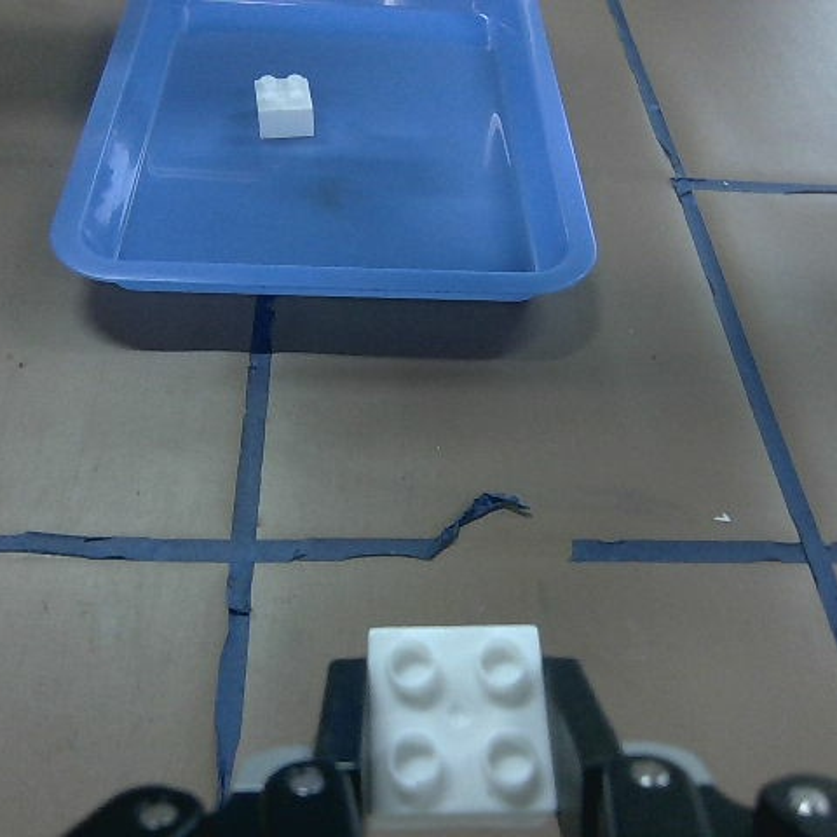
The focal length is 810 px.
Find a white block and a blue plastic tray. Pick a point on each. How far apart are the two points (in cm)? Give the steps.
White block: at (283, 100), depth ~ 47.9 cm
Blue plastic tray: at (435, 183), depth ~ 47.2 cm
Difference in the image plane ~ 10.3 cm
Depth difference = 47.9 - 47.2 = 0.7 cm
Distance = sqrt(difference in the image plane**2 + depth difference**2) = sqrt(10.3**2 + 0.7**2) = 10.3 cm
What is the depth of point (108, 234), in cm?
42.1
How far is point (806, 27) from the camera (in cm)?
60.6
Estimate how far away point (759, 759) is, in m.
0.29
